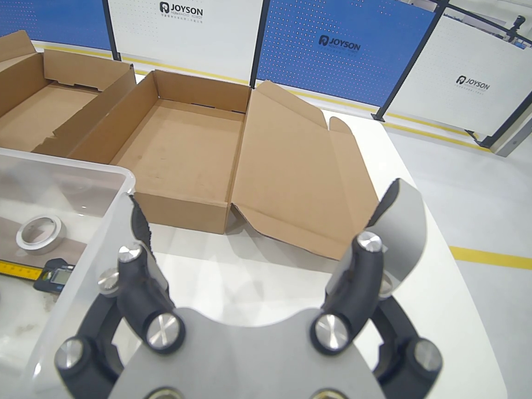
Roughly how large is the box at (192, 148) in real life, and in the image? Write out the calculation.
Actual size ≈ 48.4 cm
Edges: (93, 128), (371, 184)
Size in pixels = √((371 - 93)² + (184 - 128)²) = 284 px
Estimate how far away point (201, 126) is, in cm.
45.8
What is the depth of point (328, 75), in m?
2.225
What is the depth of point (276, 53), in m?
2.132
